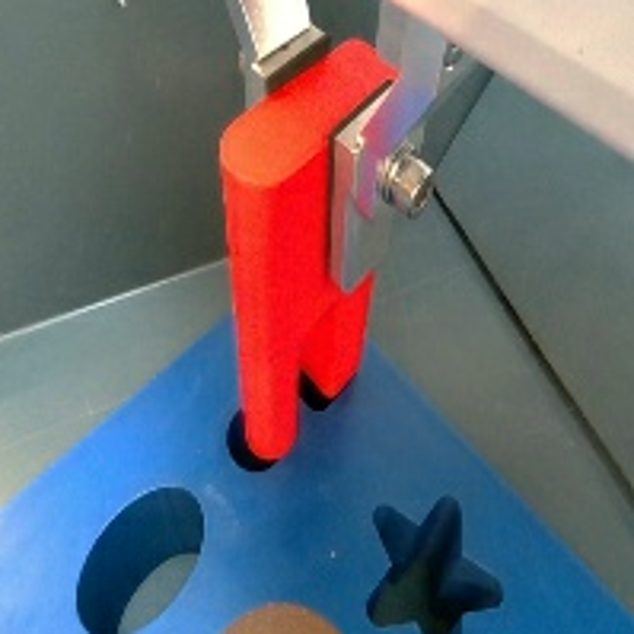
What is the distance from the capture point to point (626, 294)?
0.251 m

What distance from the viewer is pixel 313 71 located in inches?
5.18

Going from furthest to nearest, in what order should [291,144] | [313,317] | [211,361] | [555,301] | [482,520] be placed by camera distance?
[555,301], [211,361], [482,520], [313,317], [291,144]

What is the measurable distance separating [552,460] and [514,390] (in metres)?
0.033

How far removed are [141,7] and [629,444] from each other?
0.279 meters

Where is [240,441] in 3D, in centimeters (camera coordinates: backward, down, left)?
(-19.9, 3.8, 3.1)

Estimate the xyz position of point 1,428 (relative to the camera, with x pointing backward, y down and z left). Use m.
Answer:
(-0.238, 0.041, 0.156)

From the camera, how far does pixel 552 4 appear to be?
2.53 inches

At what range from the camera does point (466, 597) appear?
0.183 meters

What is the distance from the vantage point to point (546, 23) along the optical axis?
6.5 centimetres

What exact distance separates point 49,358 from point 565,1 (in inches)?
10.53

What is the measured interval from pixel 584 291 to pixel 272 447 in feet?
0.602

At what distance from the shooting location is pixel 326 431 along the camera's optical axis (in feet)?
0.632

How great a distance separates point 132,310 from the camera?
27.9 centimetres

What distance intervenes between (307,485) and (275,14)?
118 millimetres

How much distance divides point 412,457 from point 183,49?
18.3 cm

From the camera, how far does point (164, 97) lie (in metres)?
0.252

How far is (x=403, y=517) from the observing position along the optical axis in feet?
0.587

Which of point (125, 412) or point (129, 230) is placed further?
point (129, 230)

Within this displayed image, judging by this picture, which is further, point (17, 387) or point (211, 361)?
point (17, 387)

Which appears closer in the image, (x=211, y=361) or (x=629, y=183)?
(x=211, y=361)

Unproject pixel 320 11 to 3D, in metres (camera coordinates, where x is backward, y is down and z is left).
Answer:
(-0.261, -0.121, -0.002)

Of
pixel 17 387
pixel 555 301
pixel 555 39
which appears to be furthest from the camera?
pixel 555 301
